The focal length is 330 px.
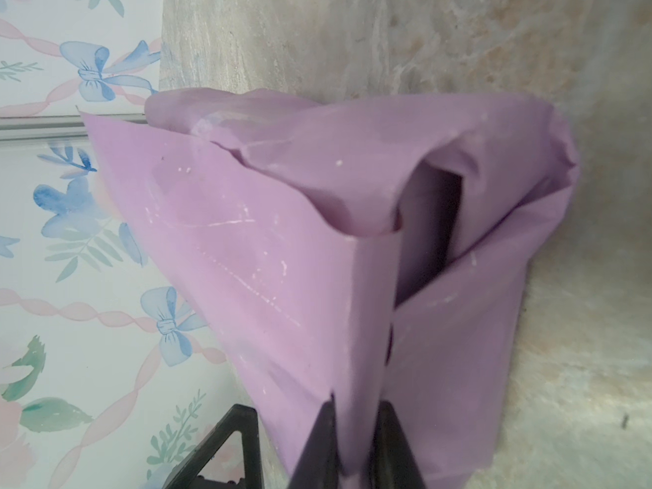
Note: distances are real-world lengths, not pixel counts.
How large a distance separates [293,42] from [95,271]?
610mm

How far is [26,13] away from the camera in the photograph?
1.543 feet

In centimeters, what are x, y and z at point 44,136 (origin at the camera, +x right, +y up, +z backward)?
(-51.0, 18.8, -65.6)

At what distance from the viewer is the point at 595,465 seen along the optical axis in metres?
0.109

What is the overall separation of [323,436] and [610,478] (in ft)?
0.343

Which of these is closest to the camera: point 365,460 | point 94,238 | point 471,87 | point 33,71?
point 365,460

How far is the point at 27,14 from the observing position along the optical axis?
472mm

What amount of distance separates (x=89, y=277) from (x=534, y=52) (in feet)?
2.428

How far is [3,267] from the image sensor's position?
0.600m

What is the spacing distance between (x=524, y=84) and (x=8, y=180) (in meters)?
0.815

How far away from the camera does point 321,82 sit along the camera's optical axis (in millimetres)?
196

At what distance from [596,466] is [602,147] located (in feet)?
0.332

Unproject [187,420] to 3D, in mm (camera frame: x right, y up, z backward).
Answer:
(-246, -298, -646)

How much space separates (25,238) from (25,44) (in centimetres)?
29.4

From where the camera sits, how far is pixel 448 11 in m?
0.117

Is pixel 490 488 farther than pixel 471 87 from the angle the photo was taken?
Yes

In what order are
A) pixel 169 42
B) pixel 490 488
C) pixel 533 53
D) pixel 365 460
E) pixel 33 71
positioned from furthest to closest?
pixel 33 71 → pixel 169 42 → pixel 490 488 → pixel 533 53 → pixel 365 460

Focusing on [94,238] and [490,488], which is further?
[94,238]

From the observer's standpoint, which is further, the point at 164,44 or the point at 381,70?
the point at 164,44

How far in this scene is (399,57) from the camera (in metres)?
0.142

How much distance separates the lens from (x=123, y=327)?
64.4cm

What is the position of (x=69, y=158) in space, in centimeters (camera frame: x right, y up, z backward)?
(-48.4, 15.7, -68.1)

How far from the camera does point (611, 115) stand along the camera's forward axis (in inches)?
3.28
